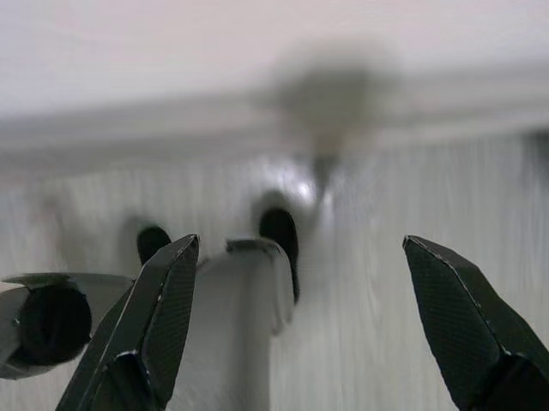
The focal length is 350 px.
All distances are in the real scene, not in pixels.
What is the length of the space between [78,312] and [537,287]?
721 millimetres

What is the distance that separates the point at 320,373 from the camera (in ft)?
2.106

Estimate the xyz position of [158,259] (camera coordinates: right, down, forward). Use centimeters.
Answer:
(-3.1, 1.6, 9.2)

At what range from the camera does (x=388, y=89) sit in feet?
0.599

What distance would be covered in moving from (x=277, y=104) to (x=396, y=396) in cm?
64.7

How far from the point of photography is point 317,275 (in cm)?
63.8

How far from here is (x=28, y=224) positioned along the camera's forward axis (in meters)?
0.665

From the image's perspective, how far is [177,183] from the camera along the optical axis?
25.23 inches

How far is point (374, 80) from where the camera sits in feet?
0.571

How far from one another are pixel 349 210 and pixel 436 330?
0.546 metres

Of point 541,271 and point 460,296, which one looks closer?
point 460,296

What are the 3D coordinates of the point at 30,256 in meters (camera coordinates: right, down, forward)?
(-0.477, 0.113, 0.669)

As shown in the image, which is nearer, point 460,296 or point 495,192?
point 460,296

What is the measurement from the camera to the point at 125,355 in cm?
6.6

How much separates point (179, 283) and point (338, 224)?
1.842ft

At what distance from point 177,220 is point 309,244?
24.9 cm

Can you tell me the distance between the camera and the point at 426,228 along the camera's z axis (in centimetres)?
62.1

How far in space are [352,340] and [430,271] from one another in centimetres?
60.3

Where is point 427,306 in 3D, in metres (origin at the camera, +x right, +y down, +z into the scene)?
(0.042, 0.030, 0.095)

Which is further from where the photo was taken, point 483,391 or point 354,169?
point 354,169

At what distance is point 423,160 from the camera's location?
0.610 m
